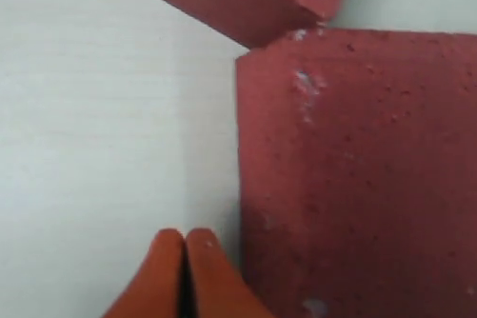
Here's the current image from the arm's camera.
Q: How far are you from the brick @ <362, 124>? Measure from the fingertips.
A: 5.7 centimetres
